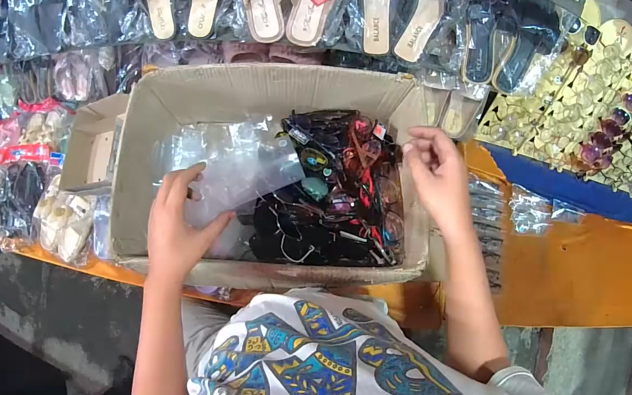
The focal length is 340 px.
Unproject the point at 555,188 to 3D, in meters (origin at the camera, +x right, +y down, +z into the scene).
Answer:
(0.774, -0.051, 0.896)

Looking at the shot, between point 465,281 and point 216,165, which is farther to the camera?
point 216,165

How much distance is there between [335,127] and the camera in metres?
0.688

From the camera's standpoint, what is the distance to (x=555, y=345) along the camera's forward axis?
131.9 cm

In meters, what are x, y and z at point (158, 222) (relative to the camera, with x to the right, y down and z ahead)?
(-0.203, 0.028, 0.403)

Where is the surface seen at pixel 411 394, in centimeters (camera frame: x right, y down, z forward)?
(6.8, 13.5, 20.0)

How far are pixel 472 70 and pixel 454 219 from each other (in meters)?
0.325

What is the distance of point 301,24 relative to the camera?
0.537 meters

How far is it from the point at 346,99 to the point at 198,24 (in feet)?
1.073

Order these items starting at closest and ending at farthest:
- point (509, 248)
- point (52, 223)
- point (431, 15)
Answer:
point (431, 15)
point (52, 223)
point (509, 248)

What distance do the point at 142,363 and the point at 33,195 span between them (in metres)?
0.771

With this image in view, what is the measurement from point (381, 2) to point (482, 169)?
603 millimetres

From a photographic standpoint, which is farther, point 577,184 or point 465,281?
point 577,184

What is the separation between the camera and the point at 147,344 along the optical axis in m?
0.373

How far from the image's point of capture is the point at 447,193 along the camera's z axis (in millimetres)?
406

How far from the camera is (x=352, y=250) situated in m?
0.668

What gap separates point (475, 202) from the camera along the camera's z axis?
86.2 centimetres

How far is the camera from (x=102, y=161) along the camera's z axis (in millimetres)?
729

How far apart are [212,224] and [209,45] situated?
0.487 metres

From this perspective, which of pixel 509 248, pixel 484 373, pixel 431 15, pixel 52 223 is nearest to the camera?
pixel 484 373

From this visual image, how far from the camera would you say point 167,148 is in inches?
26.68

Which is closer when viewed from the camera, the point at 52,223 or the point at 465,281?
the point at 465,281

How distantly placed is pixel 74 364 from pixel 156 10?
1682mm
